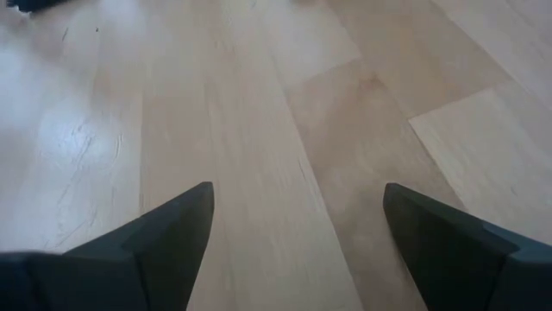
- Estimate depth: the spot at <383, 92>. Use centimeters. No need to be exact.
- Close to 14 cm.
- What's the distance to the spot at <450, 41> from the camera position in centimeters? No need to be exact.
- 14 cm from the camera.
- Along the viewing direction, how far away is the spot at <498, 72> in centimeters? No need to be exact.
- Approximately 12 cm.
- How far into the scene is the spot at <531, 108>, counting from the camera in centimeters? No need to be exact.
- 11 cm or so.
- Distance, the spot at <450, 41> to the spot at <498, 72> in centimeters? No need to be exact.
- Approximately 3 cm.
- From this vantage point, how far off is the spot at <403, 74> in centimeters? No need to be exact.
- The depth is 14 cm.
